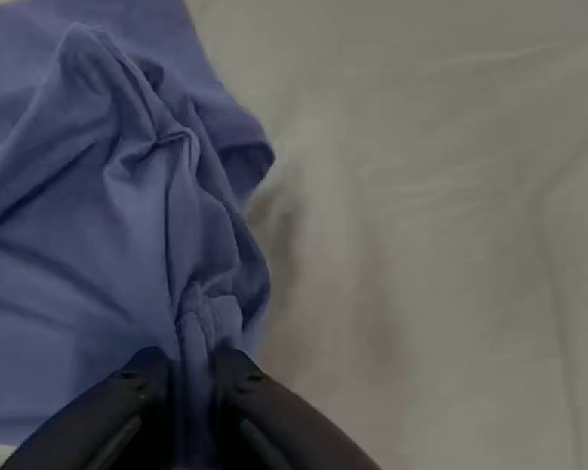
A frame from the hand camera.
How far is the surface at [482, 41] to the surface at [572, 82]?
Looks like 3 in.
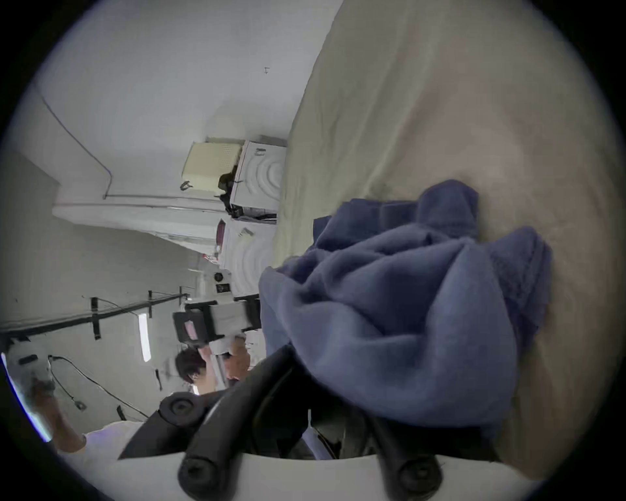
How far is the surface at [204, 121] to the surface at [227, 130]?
Looks like 9 in.
